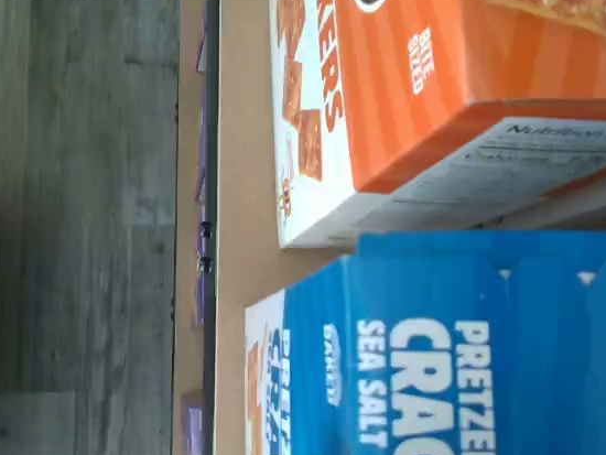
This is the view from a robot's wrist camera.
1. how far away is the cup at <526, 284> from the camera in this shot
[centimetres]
I don't see the cup anywhere in the frame.
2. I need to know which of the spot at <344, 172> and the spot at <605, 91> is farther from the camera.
That's the spot at <344, 172>.
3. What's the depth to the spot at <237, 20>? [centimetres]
35.1 cm.
